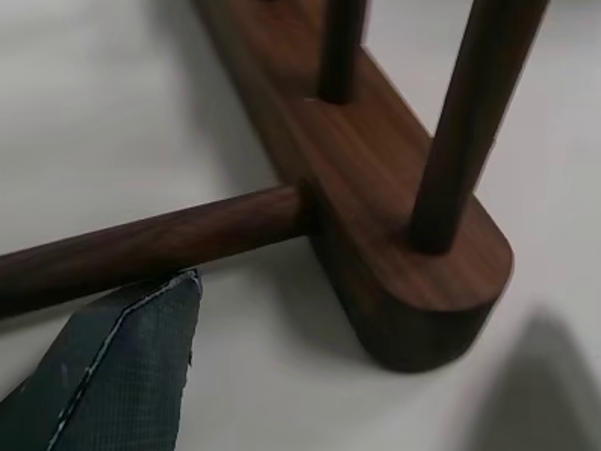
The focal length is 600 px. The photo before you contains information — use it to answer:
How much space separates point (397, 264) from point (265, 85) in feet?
0.177

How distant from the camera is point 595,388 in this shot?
0.338 ft

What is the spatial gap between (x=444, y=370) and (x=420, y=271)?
0.96 inches

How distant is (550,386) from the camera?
10.3 cm

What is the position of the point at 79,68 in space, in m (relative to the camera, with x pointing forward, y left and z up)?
(0.153, 0.054, 0.038)

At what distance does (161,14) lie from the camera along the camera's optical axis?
0.567ft

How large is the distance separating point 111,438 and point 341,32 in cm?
7.9

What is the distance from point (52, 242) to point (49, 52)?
7.3 centimetres

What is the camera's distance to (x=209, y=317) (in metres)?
0.108

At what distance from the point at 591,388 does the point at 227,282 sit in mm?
69

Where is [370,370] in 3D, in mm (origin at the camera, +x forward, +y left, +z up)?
(104, -12, -25)

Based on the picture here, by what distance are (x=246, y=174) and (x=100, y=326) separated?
0.064m

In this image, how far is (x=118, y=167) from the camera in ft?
0.427

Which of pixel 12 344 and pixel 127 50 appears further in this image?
pixel 127 50

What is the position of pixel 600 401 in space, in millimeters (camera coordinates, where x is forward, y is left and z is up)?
(101, -53, -31)

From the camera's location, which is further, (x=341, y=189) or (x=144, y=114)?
(x=144, y=114)

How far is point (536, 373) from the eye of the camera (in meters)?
0.105

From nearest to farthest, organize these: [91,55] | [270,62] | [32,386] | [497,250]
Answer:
[32,386] < [497,250] < [270,62] < [91,55]

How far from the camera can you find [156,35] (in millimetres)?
166

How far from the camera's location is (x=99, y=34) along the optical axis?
164 millimetres

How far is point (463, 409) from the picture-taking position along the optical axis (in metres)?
0.100

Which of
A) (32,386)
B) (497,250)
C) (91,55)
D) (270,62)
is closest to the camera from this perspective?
(32,386)

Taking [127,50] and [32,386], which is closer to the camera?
[32,386]
